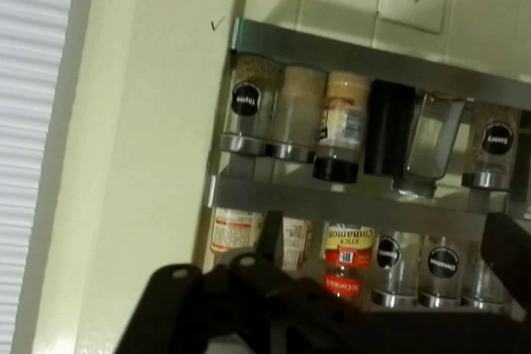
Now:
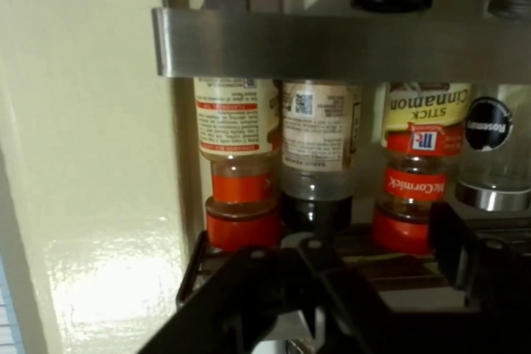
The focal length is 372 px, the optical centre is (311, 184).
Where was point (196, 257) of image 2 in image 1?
hidden
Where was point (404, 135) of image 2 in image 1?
[335, 253]
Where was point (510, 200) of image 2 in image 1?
[403, 302]
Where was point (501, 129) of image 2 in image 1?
[395, 256]
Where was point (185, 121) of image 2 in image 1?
[203, 230]
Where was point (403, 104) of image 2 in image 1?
[335, 234]
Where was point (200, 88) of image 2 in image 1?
[219, 212]
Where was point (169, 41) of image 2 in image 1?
[214, 190]
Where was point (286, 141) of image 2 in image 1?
hidden
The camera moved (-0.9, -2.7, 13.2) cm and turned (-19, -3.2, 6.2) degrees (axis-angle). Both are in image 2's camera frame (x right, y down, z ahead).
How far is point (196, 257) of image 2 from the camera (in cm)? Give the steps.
Same point in image 1: hidden, so can't triangulate
Depth: about 22.0 cm
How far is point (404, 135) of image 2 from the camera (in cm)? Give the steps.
Same point in image 1: (335, 253)
Lens distortion: small
With the camera's turn undone = (335, 253) rotated by (19, 3.2, -6.2) degrees = (357, 125)
Shift in x = 357 - 404 = -47 px
Pixels from centre = 357 - 311 = 46 px
Depth = (focal length * move right - pixels from centre * move ahead) / shift = (372 * (-0.9) - 46 * 13.2) / (-47) = (-334.8 - 607.2) / (-47) = -942 / (-47) = 20.0 cm
